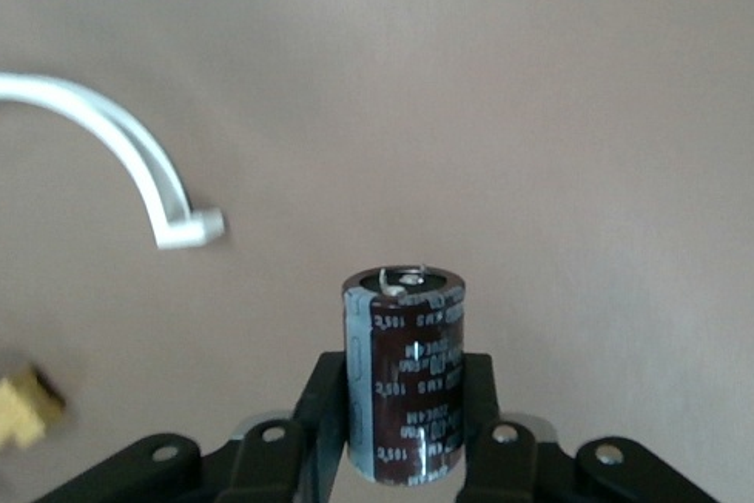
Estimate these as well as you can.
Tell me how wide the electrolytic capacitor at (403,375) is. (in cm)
2.7
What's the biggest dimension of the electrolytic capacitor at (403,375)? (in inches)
2.0
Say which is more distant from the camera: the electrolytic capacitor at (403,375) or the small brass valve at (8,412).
small brass valve
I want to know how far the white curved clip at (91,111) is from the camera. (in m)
0.287
